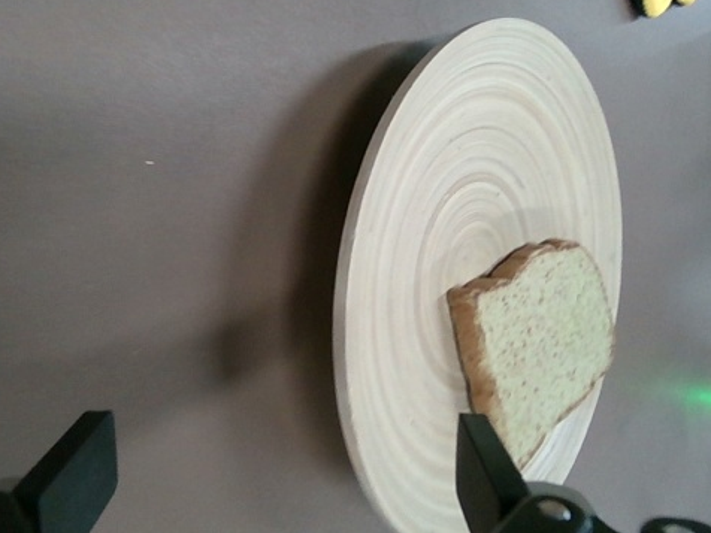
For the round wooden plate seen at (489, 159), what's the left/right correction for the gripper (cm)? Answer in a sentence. Relative to the jaws, the side-to-side position of the round wooden plate seen at (489, 159) is 11 cm to the right.
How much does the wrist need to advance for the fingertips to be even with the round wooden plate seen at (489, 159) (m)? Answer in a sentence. Looking down the gripper's axis, the fingertips are behind the round wooden plate seen at (489, 159) by 0.20 m.
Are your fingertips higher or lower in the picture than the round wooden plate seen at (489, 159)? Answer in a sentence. In the picture, the fingertips appear lower than the round wooden plate seen at (489, 159).
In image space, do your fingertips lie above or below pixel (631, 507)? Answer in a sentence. The fingertips appear above pixel (631, 507) in the photo.
